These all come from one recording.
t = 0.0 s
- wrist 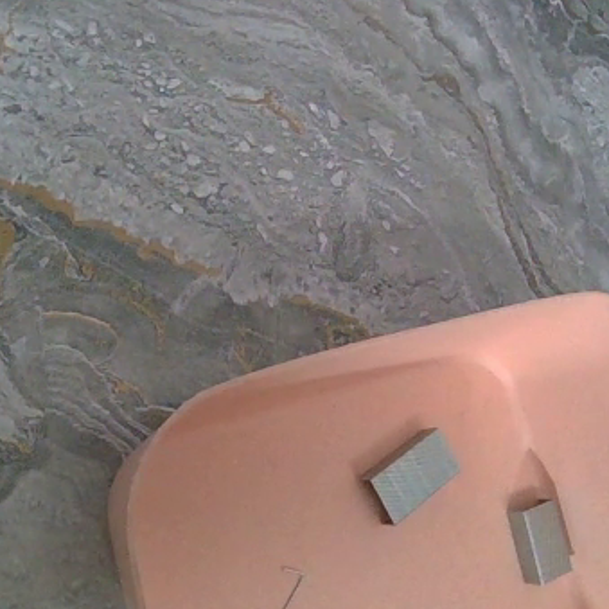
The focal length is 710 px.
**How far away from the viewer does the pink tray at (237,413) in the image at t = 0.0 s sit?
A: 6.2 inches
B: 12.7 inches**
A

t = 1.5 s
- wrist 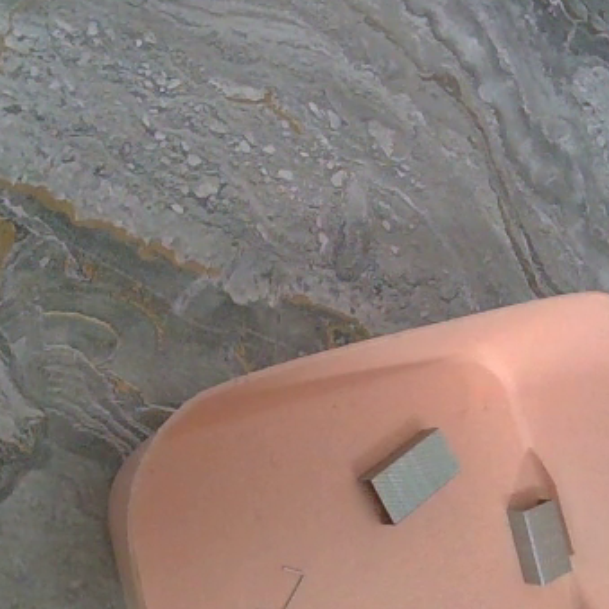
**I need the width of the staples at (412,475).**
0.5 inches

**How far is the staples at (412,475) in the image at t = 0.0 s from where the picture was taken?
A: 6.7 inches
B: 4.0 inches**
A

